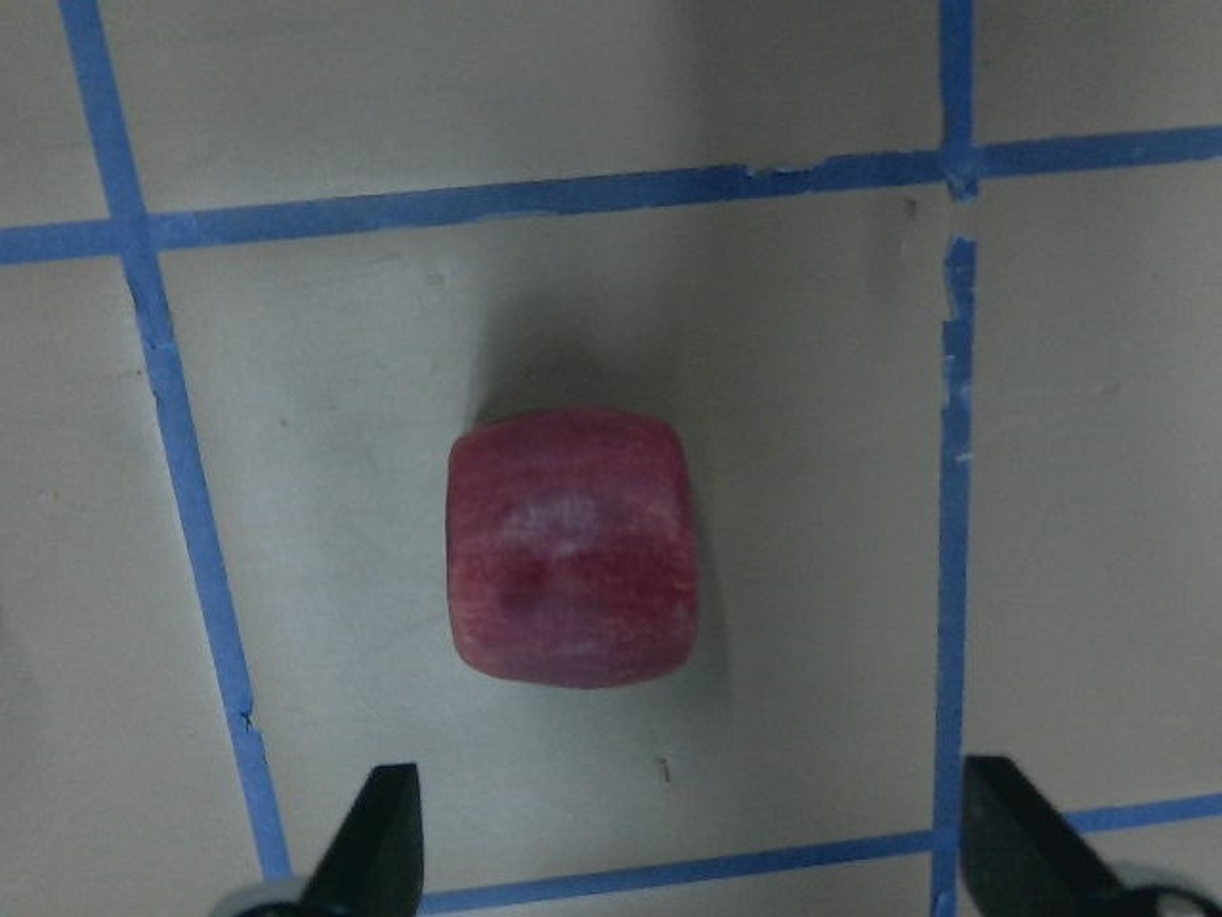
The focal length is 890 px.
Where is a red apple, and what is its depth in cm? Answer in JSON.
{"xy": [569, 539], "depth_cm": 21.4}
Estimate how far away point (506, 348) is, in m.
0.265
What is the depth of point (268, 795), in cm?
30.2
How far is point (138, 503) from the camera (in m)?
0.270
